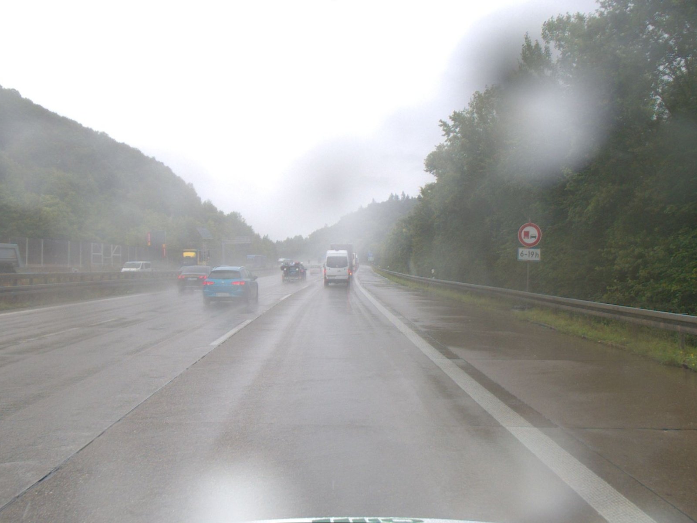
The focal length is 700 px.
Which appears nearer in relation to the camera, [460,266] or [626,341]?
[626,341]

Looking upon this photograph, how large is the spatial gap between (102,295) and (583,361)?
21.5 meters

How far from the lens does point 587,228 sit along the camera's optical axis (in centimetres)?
2695

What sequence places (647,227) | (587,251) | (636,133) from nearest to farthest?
1. (636,133)
2. (647,227)
3. (587,251)

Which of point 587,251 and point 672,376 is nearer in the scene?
point 672,376

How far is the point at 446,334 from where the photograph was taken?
23.4 m

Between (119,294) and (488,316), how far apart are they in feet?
63.8

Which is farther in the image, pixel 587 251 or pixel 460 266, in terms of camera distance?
pixel 587 251

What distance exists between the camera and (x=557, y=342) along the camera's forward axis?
2272 centimetres

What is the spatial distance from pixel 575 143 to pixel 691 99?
20.5ft

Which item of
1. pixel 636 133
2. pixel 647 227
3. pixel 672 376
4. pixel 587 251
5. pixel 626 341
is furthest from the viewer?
pixel 587 251

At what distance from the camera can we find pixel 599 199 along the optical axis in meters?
24.3

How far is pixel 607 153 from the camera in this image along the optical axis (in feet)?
74.6

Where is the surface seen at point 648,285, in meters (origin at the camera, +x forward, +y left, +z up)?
(20.44, -8.62, -0.66)

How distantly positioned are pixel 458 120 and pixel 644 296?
20.6 meters

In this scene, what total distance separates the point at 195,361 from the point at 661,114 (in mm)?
17577

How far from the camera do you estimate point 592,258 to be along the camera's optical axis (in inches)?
1047

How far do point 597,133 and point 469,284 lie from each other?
6092mm

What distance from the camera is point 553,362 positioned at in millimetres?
22692

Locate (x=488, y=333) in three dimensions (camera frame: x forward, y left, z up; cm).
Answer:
(2324, -461, -225)

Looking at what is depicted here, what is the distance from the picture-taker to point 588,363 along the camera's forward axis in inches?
881

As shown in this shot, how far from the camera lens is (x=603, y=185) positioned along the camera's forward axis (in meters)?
25.6

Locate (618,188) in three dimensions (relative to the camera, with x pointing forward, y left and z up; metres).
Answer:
(22.74, -8.64, 2.21)
